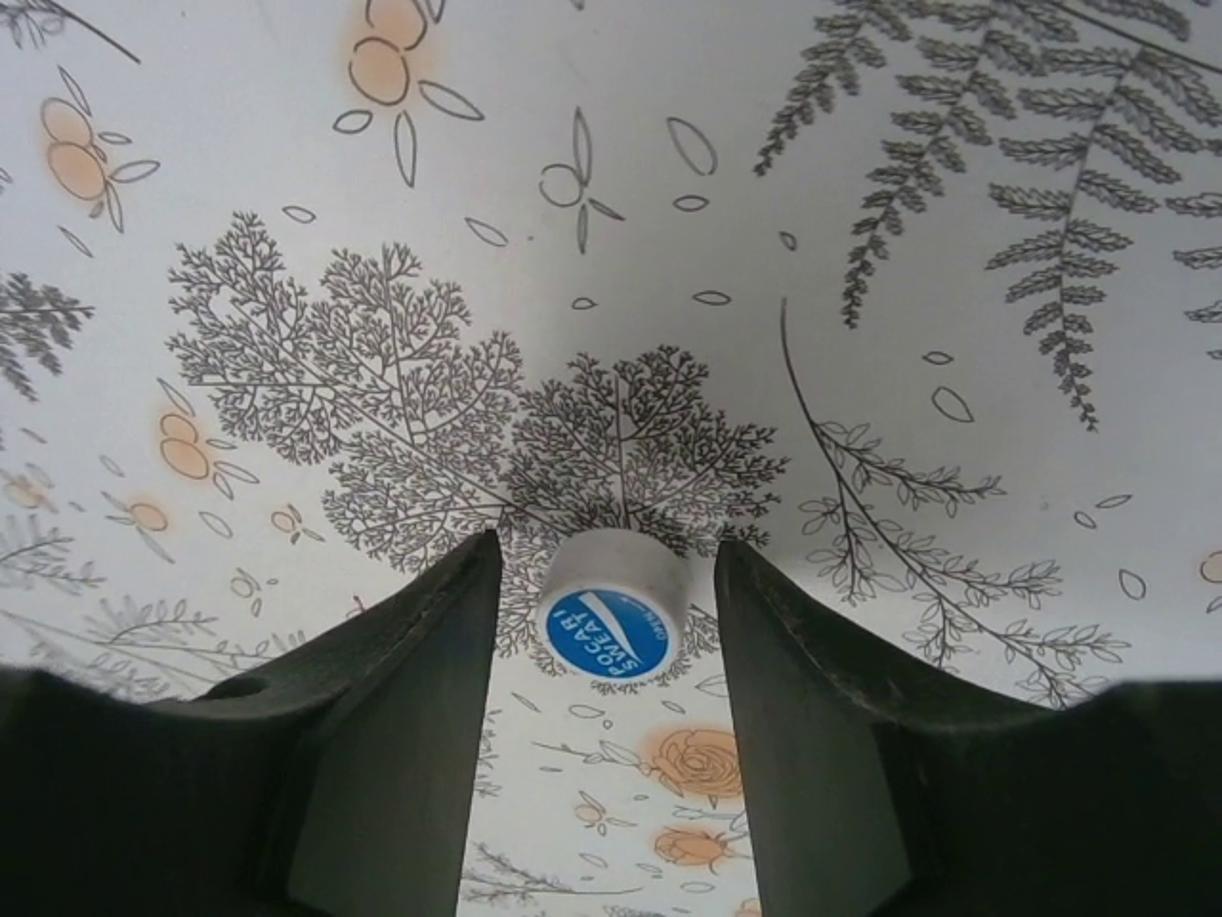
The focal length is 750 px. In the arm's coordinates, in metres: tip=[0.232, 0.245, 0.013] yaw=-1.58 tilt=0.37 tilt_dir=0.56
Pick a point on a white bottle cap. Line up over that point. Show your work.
White bottle cap: at (613, 606)
Going straight down, the gripper lands at: (605, 552)
Error right in the picture ≈ 0.004 m
Error up in the picture ≈ -0.005 m
Picture right, in the arm's axes = (cos(yaw), sin(yaw)) = (cos(-1.58), sin(-1.58)) = (-0.009, -1.000)
Picture up, in the arm's axes = (-sin(yaw), cos(yaw)) = (1.000, -0.009)
Move = error right × picture right + error up × picture up = 0.004 × (-0.009, -1.000) + (-0.005) × (1.000, -0.009) = (-0.005, -0.004) m
New position = tip + move = (0.232, 0.245) + (-0.005, -0.004) = (0.227, 0.241) m
Distance to move = √((-0.005)² + (-0.004)²) = 0.006 m
Lined up before moving (within 0.02 m)? 0.006 < 0.02, so yes
